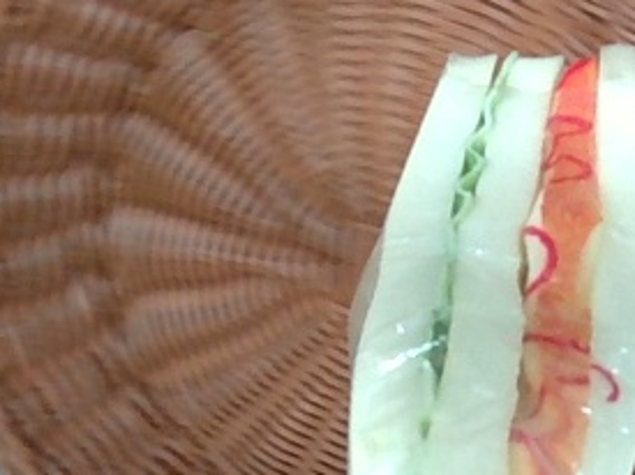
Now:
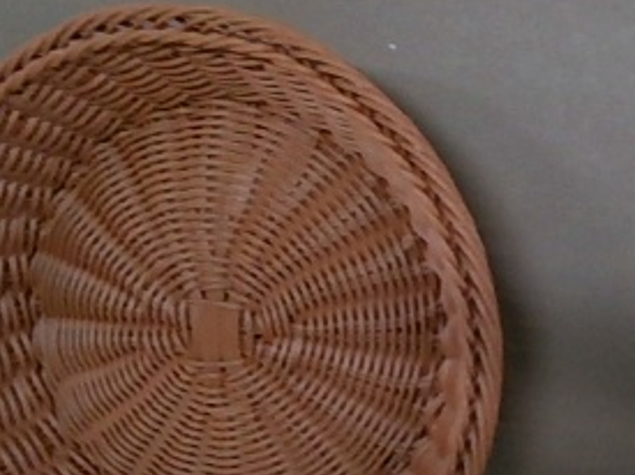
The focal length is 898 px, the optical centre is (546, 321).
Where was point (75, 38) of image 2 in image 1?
out of view
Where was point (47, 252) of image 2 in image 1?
[150, 117]
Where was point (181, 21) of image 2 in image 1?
out of view
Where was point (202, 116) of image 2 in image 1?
out of view
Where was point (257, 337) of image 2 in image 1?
hidden
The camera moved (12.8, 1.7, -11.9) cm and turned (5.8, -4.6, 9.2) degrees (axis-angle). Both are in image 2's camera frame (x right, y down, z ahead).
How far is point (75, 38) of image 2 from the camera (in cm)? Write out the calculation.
In image 1: out of view, so can't triangulate
Depth ≈ 38.2 cm
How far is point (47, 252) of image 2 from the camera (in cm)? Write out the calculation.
In image 1: (150, 117)
Lens distortion: small
Corrected for the turn = (150, 117) rotated by (-5.8, 4.6, -9.2) degrees = (219, 272)
Disparity in x = 219 - 47 = 172 px
Pixels from centre = 219 - 546 = -327 px
Depth = (focal length · move right - pixels from centre · move ahead) / disparity = (898 · 12.8 - (-327) · (-11.9)) / 172 = (11494.4 - 3891.3) / 172 = 7603.1 / 172 = 44.2 cm
